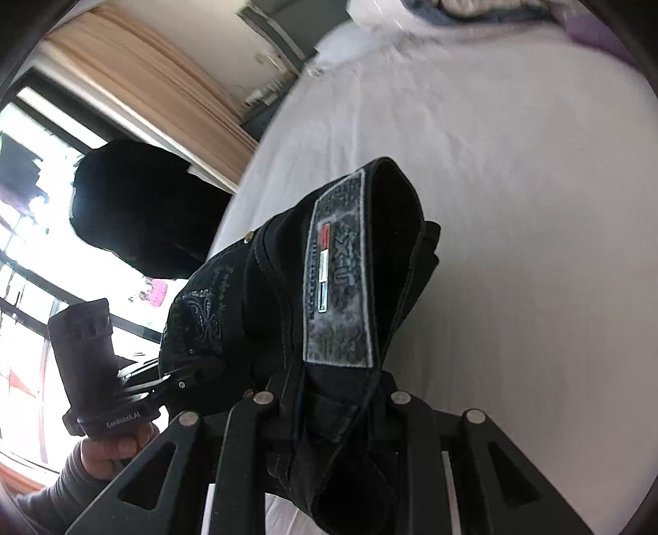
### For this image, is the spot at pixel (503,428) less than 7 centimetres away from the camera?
No.

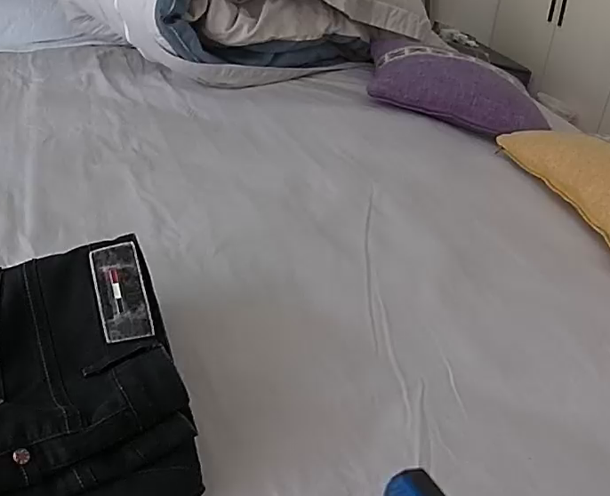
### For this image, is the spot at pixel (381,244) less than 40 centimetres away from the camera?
No.

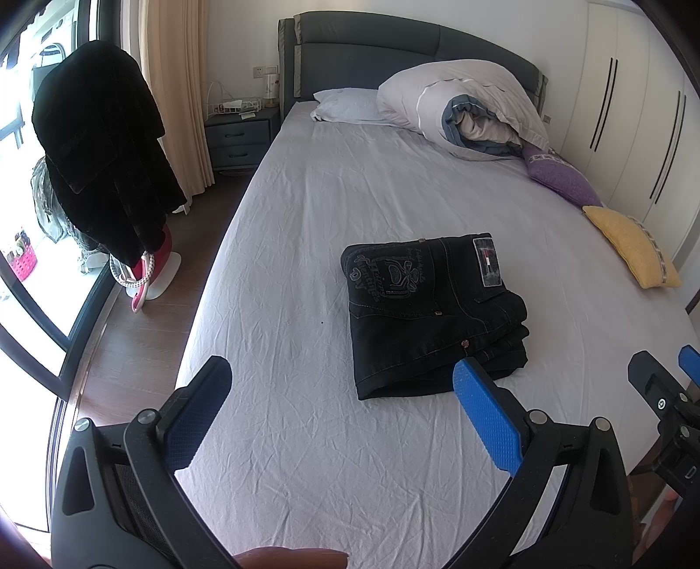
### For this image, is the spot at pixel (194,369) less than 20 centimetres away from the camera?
No.

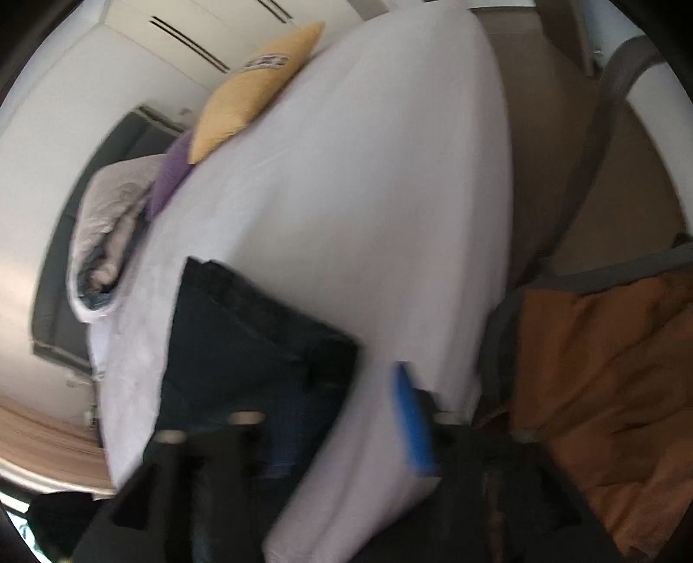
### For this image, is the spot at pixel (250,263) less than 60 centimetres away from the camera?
Yes.

